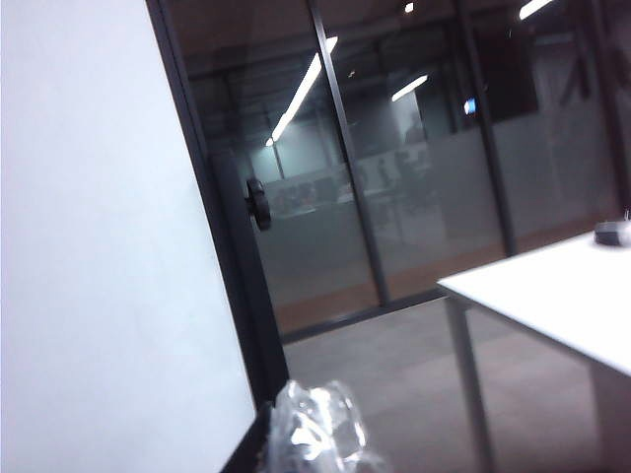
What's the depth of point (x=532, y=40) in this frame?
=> Close to 264.8 centimeters.
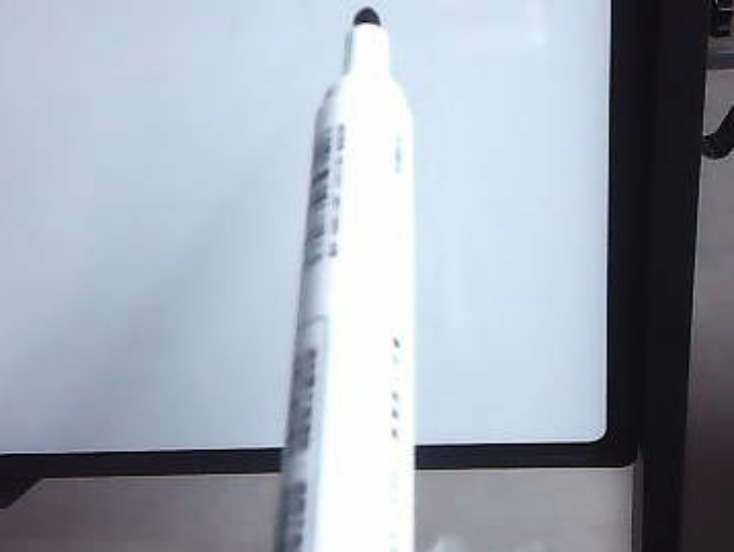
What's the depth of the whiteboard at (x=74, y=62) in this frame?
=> Close to 41.5 centimeters.
